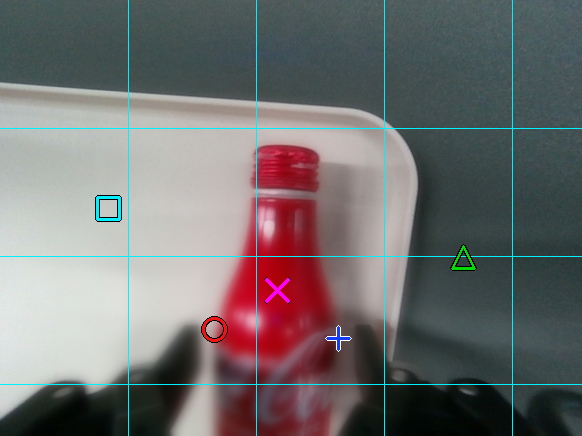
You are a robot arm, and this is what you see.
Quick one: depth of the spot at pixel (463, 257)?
roughly 16.6 cm
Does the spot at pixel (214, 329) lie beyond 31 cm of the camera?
no
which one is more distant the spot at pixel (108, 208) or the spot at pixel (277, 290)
the spot at pixel (108, 208)
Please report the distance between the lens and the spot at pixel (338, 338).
roughly 17.5 cm
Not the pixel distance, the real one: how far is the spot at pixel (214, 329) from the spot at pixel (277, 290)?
roughly 7.2 cm
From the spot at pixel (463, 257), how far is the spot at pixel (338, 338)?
roughly 7.2 cm
